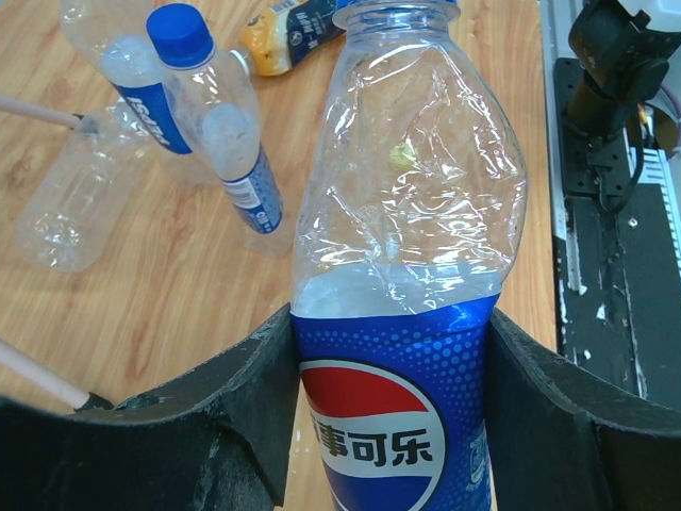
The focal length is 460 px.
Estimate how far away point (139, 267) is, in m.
0.431
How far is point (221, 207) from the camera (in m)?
0.463
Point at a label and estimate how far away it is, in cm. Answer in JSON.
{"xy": [252, 192], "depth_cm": 33.0}
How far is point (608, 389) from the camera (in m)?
0.084
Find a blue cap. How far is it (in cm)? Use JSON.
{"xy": [178, 29], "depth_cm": 23.8}
